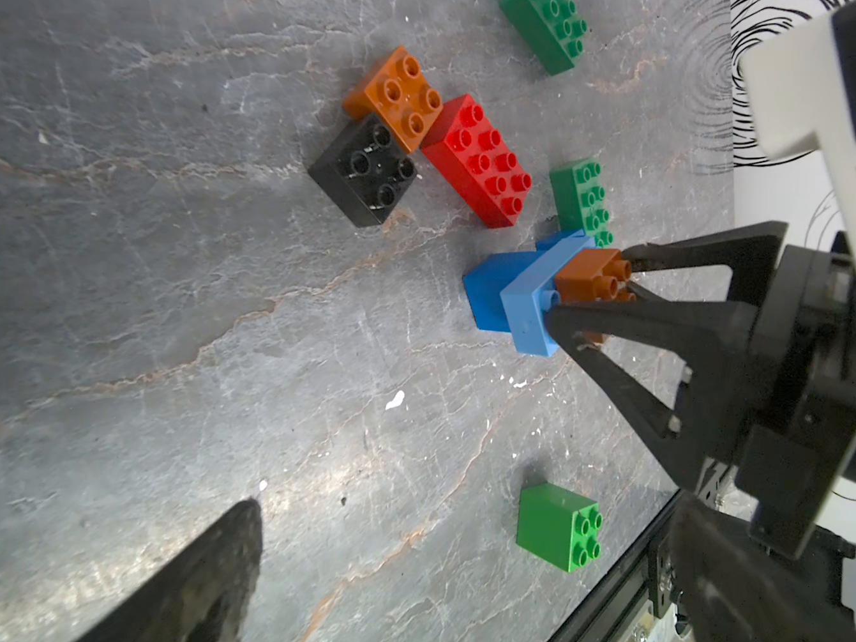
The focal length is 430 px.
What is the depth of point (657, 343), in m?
0.148
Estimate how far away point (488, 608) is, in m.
0.253
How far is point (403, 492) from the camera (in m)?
0.210
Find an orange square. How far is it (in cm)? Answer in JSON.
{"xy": [393, 92], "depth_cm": 18.2}
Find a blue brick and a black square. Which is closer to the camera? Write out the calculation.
Blue brick: pixel (529, 295), depth ≈ 19.3 cm
Black square: pixel (363, 170), depth ≈ 17.0 cm
Depths: 17.0 < 19.3
Answer: black square
